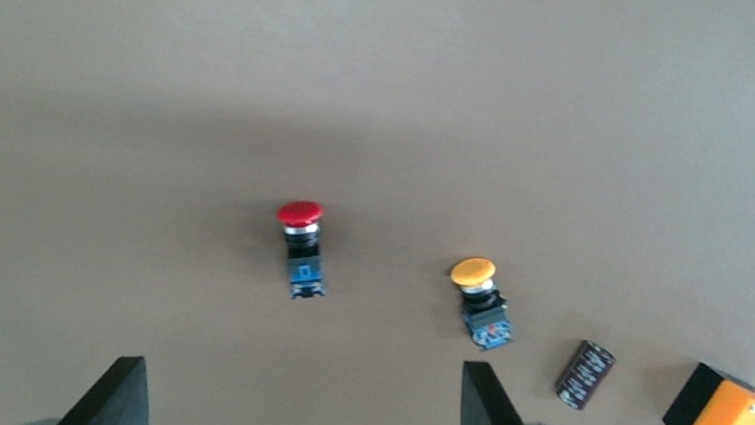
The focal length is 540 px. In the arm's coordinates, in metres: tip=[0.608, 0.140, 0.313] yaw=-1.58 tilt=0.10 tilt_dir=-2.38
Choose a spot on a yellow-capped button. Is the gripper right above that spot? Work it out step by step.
Yellow-capped button: at (480, 296)
Where the gripper would land: (303, 180)
Gap right in the image ≈ 0.157 m
Gap up in the image ≈ -0.107 m
Image right, in the arm's axes = (cos(yaw), sin(yaw)) = (cos(-1.58), sin(-1.58)) = (-0.009, -1.000)
Image up, in the arm's axes = (-sin(yaw), cos(yaw)) = (1.000, -0.009)
Move = gap right · image right + gap up · image up = 0.157 · (-0.009, -1.000) + (-0.107) · (1.000, -0.009) = (-0.108, -0.156) m
Goal = tip + move = (0.608, 0.140) + (-0.108, -0.156) = (0.500, -0.016) m
Distance to move = √((-0.108)² + (-0.156)²) = 0.190 m
Lined up (within 0.02 m)? 0.190 ≥ 0.02, so no
